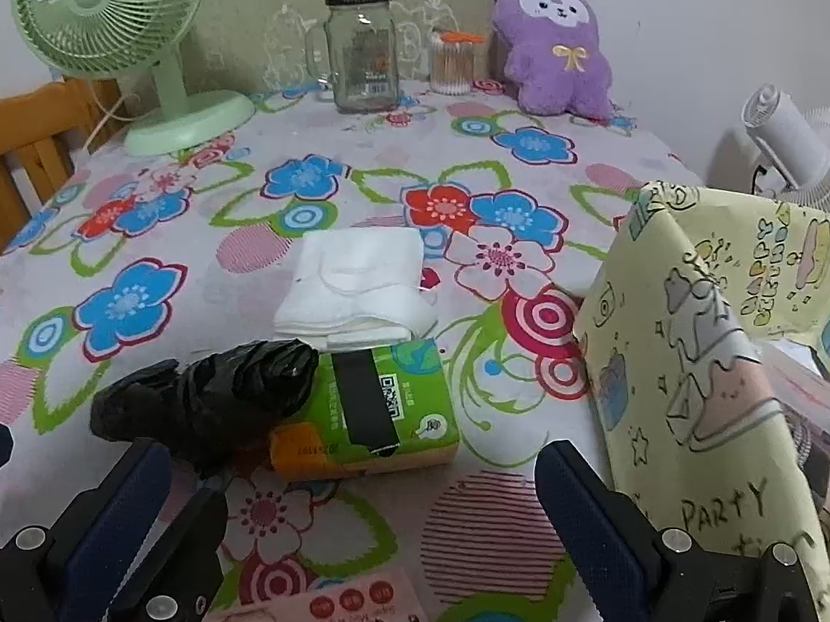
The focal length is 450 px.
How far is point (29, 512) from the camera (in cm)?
16.6
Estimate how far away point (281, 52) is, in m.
0.536
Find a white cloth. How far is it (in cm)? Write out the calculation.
Pixel: (354, 293)
Endpoints: (288, 294), (419, 282)
Apparent size = sqrt((419 - 288)**2 + (294 - 282)**2) = 132 px
Real size ~ 6.7 cm
Distance from the camera = focal length * real size / apparent size = 450 * 6.7 / 132 = 22.8 cm
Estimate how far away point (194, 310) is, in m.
0.259
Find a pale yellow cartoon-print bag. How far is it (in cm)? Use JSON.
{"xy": [704, 273], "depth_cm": 10.0}
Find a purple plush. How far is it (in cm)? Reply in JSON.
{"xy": [559, 70], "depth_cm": 40.1}
